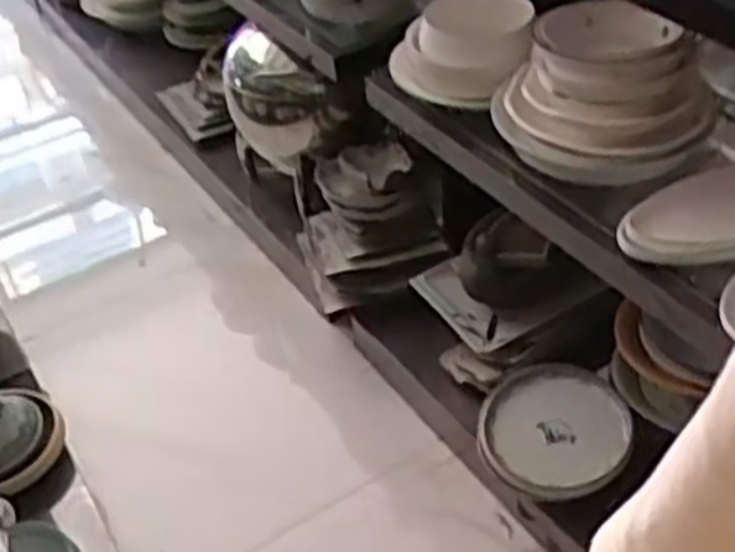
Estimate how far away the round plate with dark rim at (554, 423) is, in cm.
158.6
